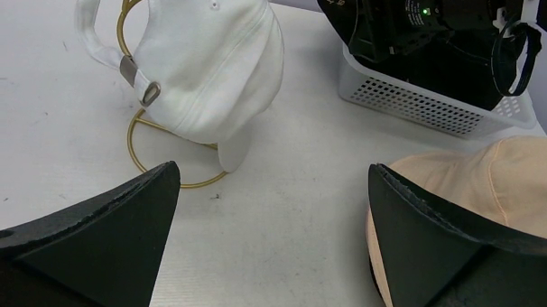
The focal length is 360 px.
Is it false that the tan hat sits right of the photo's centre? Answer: No
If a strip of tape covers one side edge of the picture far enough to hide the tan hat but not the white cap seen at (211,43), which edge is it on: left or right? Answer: Right
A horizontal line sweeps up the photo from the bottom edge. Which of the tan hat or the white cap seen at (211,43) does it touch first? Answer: The tan hat
